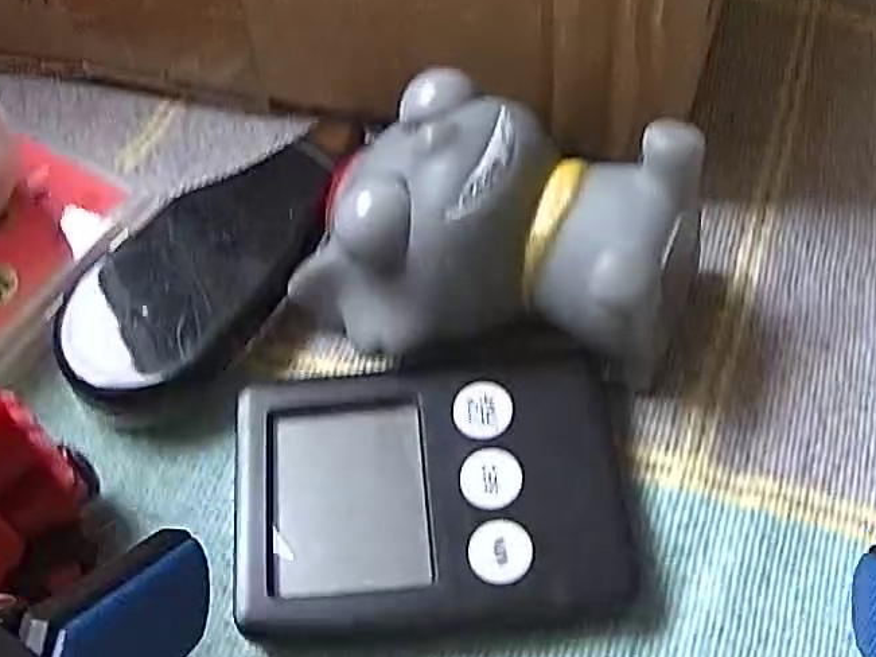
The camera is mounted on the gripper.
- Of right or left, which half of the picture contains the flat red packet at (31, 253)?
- Left.
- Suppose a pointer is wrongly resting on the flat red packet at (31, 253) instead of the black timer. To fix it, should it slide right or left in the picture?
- Right.
